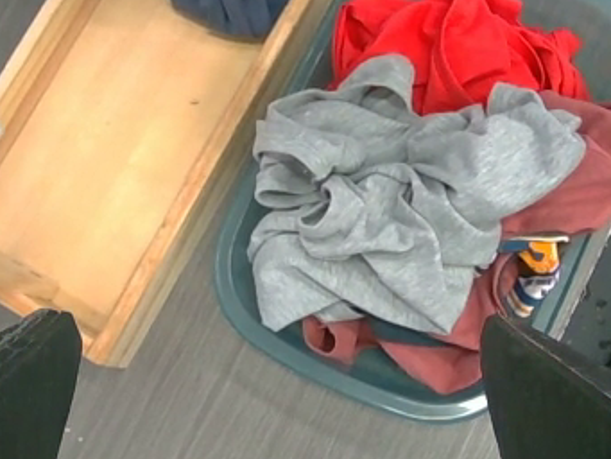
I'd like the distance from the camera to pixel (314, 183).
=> ~0.511 m
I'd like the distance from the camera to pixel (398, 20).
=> ~0.526 m
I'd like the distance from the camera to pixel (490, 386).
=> ~0.144 m
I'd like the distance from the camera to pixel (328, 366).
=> ~0.508 m
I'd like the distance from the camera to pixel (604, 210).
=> ~0.468 m
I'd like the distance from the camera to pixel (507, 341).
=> ~0.133 m
